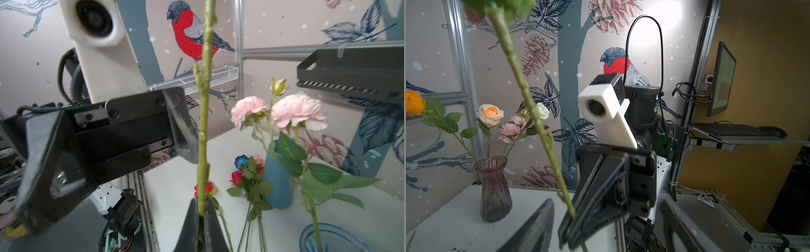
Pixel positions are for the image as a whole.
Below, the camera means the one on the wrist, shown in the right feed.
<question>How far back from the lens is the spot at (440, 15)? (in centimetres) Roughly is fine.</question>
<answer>Close to 53 centimetres.</answer>
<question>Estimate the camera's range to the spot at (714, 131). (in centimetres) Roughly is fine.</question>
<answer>56 centimetres.</answer>
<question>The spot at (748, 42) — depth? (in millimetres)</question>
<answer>The depth is 662 millimetres.</answer>
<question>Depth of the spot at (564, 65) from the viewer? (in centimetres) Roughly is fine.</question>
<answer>The camera is 60 centimetres from the spot at (564, 65).</answer>
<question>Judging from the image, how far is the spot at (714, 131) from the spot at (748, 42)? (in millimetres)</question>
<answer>They're about 468 millimetres apart.</answer>
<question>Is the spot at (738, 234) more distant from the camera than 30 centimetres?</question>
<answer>Yes</answer>
